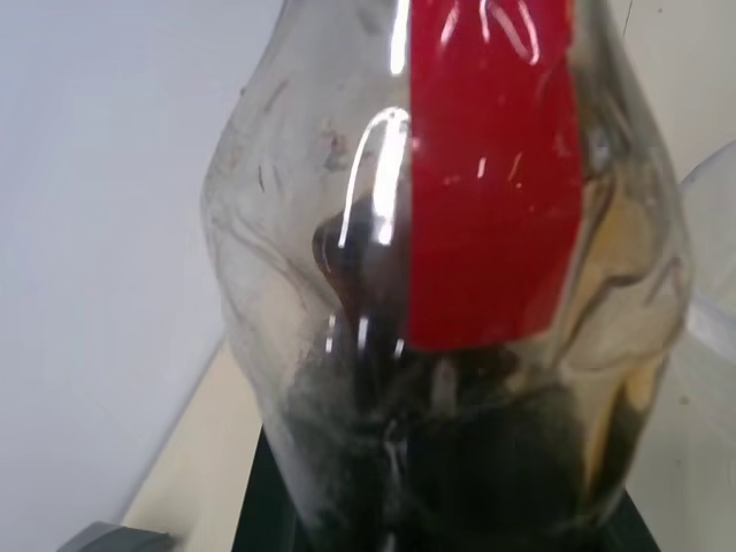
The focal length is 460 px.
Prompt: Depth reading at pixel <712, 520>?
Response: 201 millimetres

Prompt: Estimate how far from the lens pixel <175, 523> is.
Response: 426 millimetres

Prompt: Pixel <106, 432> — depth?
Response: 491 millimetres

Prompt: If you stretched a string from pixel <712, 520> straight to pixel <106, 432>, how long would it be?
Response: 529 millimetres

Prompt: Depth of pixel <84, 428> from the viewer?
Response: 476 millimetres

